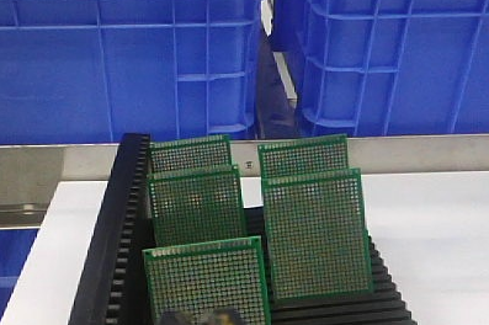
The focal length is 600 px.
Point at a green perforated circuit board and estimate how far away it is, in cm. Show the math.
Position in the image: (196, 280)
Endpoints: (153, 309), (266, 296)
Size in the image = sqrt((266 - 153)^2 + (309 - 296)^2) = 114 px
True size: about 5.8 cm
Distance from the camera = focal length * true size / size in the image = 600 * 5.8 / 114 = 30.5 cm
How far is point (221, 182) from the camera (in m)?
0.383
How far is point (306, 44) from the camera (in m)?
0.577
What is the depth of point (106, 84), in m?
0.550
